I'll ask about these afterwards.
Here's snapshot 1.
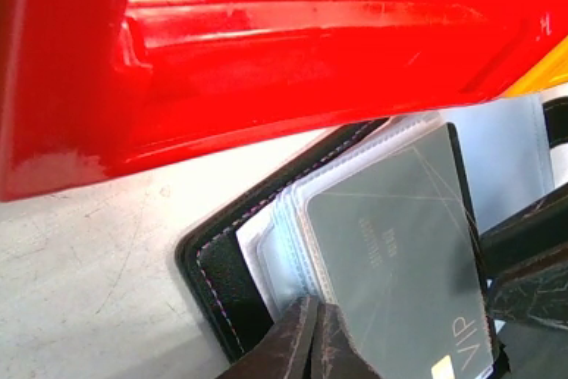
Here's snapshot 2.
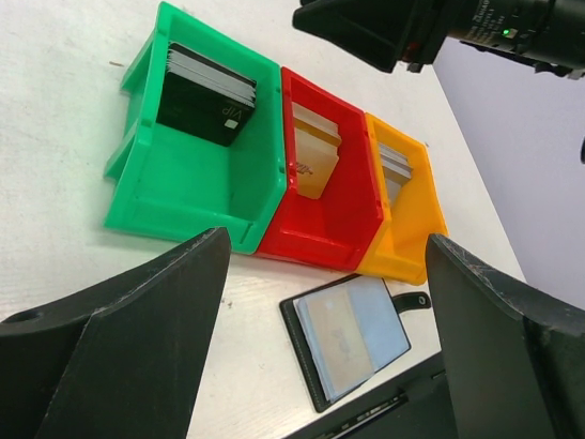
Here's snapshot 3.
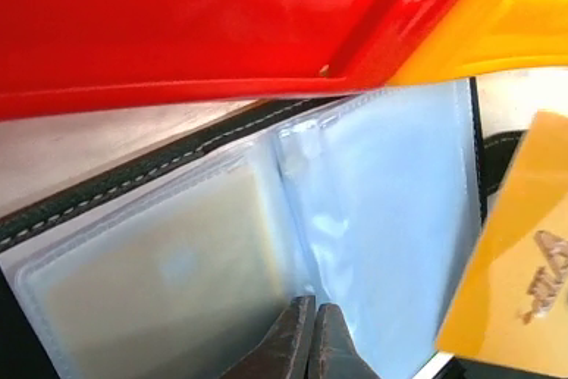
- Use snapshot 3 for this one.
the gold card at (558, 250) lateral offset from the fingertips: right by 7.5 cm
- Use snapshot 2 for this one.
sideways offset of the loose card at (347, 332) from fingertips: right by 1.2 cm
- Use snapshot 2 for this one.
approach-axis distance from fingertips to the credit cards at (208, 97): 21.6 cm
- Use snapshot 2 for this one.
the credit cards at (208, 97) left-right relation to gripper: left
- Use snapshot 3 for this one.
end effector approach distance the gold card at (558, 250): 3.5 cm
